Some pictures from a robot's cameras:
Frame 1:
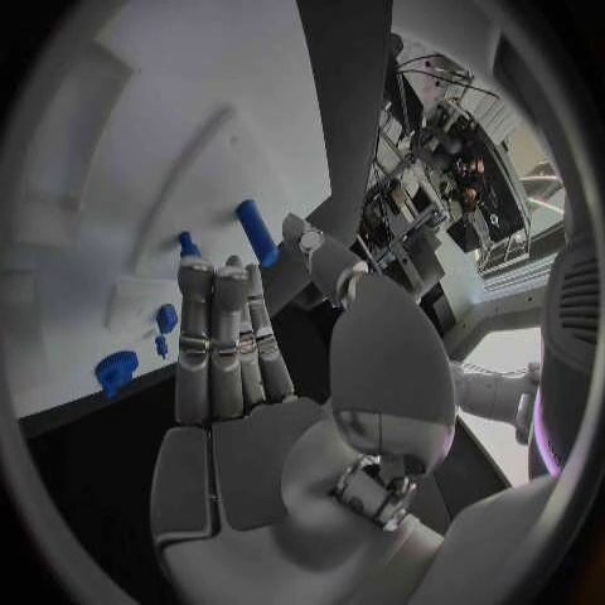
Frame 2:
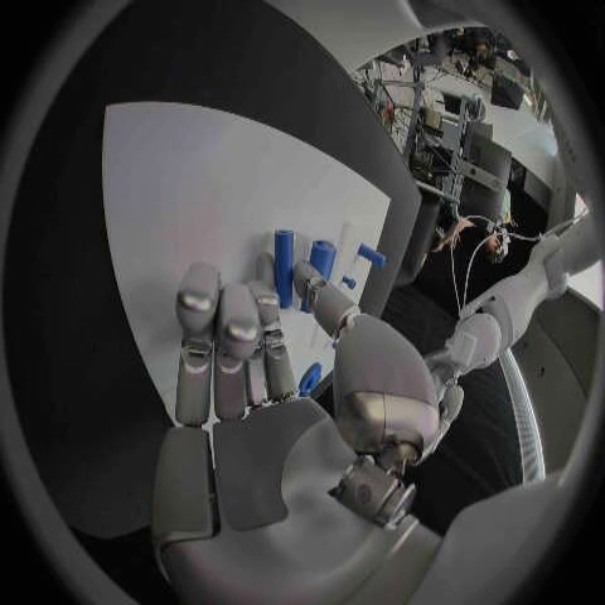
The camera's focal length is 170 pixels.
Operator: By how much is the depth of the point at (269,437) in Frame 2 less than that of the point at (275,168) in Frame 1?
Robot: 5.0 cm.
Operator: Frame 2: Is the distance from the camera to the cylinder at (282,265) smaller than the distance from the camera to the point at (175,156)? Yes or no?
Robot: No.
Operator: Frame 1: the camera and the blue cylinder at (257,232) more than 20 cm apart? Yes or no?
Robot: No.
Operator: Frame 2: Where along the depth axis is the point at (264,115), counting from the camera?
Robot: 8.3 cm.
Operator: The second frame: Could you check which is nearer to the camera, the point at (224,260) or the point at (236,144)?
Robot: The point at (236,144).
